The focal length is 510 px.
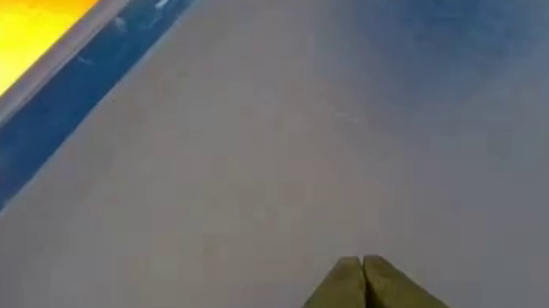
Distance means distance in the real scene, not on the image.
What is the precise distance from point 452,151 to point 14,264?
176 millimetres

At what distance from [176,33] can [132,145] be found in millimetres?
53

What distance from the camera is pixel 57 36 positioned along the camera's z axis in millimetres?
239

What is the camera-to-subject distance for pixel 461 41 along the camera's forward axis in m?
0.219

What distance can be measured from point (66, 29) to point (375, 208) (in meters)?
0.146

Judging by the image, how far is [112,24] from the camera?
8.70 inches

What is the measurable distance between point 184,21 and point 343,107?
8.0 centimetres

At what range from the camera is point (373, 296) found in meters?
0.085

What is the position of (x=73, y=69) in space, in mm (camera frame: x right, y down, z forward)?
(-82, -34, 216)

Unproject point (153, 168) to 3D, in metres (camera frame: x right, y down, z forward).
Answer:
(-0.048, 0.006, 0.207)

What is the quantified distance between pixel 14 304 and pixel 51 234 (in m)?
0.028

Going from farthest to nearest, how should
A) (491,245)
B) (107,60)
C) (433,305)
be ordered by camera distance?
(107,60) → (491,245) → (433,305)

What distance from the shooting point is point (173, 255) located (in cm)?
19.5

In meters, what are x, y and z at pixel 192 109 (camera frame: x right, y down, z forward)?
(-0.033, -0.018, 0.215)

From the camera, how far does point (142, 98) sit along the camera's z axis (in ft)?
0.715

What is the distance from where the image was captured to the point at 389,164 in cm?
20.3

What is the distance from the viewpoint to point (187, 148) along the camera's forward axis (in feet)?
0.688

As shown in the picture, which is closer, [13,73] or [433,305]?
[433,305]

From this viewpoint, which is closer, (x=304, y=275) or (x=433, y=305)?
(x=433, y=305)

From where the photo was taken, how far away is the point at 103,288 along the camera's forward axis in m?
0.192

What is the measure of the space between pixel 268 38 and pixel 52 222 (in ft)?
0.379

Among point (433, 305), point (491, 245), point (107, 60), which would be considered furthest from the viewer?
point (107, 60)
